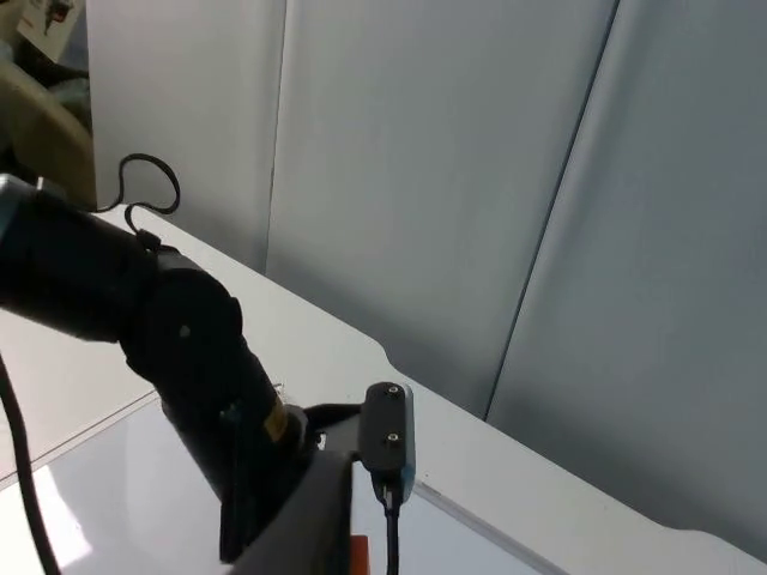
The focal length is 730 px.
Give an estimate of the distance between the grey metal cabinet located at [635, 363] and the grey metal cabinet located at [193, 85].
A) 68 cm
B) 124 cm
A
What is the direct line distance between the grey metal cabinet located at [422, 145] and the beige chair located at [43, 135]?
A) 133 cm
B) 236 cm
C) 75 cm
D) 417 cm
A
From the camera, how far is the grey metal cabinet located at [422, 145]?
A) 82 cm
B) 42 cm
A
